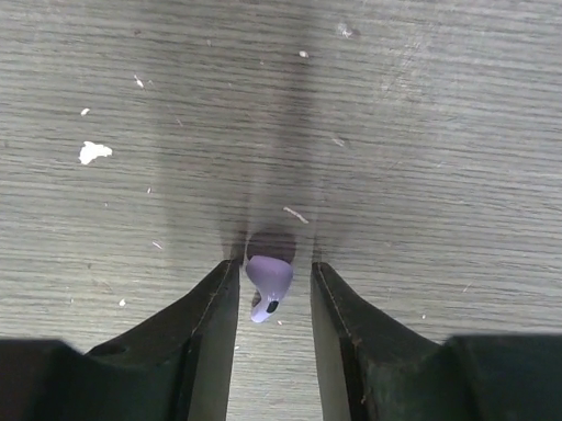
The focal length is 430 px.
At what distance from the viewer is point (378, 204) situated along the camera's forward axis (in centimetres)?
13.9

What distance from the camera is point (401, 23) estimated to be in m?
0.109

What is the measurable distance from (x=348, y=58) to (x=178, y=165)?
0.058 m

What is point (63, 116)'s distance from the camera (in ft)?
0.399

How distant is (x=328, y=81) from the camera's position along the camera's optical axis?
0.384 ft

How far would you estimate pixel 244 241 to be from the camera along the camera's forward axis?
5.78 inches

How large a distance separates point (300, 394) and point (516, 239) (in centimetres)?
11.4

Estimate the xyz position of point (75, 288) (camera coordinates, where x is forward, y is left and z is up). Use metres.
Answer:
(0.158, 0.076, -0.029)

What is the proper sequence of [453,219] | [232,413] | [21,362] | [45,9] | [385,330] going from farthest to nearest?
[232,413]
[453,219]
[45,9]
[385,330]
[21,362]

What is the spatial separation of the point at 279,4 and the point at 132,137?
5.5cm

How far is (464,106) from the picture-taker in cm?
12.1

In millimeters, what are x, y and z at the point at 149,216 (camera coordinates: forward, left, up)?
(141, 43, -2)

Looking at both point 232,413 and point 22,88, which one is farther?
point 232,413

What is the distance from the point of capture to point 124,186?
0.135 metres

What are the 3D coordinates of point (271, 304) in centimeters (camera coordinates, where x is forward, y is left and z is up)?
(15.3, 0.3, -3.3)

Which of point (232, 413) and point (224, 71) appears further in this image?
point (232, 413)

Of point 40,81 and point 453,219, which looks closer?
point 40,81

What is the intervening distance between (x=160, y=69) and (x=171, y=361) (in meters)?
0.080

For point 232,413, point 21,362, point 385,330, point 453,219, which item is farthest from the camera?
point 232,413

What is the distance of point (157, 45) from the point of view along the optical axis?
11.1 centimetres

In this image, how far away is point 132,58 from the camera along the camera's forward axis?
4.45 inches

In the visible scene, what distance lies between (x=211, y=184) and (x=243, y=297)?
0.163ft

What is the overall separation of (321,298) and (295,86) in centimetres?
5.7
